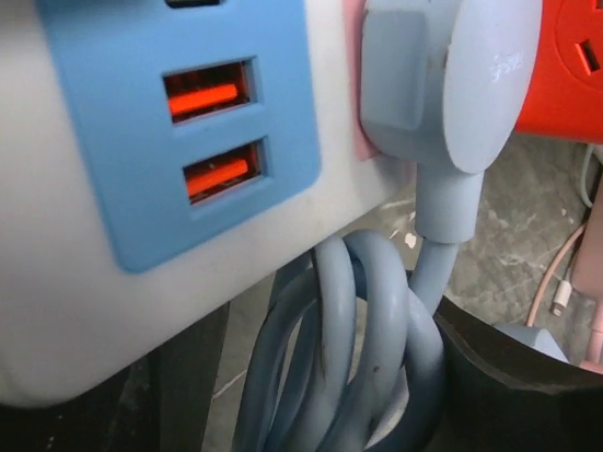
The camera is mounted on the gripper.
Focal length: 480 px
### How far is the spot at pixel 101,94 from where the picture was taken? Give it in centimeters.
Approximately 4.5 centimeters.

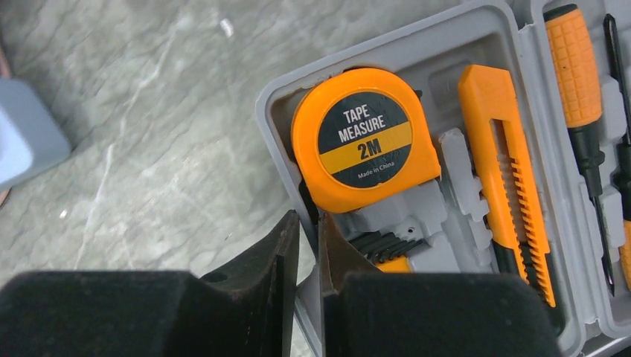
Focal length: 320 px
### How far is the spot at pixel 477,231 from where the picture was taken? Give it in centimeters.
Approximately 16.9 centimeters.

